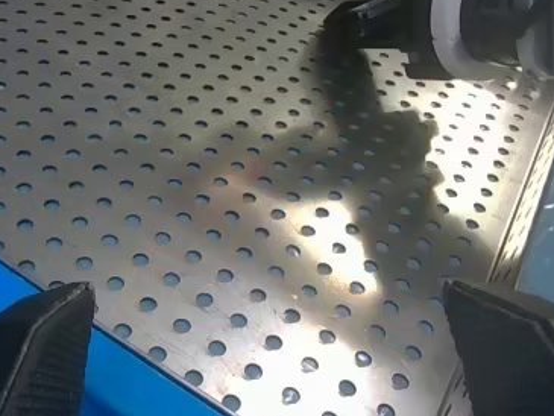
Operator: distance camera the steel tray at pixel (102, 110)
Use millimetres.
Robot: 284
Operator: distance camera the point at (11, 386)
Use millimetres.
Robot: 64
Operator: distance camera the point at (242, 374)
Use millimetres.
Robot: 196
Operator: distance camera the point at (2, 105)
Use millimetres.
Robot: 272
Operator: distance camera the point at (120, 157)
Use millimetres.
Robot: 262
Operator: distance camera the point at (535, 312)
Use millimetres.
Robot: 81
